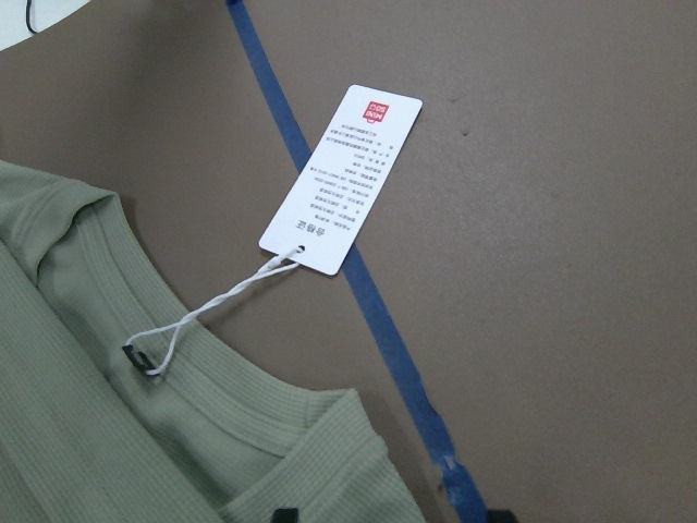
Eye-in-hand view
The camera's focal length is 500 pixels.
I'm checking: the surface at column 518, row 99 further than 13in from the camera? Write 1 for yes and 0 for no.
0
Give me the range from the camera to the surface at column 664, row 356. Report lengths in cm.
About 18.0cm
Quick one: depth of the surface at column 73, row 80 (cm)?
About 30.7cm
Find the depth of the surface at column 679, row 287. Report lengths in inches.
About 7.4in
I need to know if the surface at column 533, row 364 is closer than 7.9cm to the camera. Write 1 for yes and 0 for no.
0
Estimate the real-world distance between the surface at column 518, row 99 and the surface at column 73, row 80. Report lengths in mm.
About 261mm
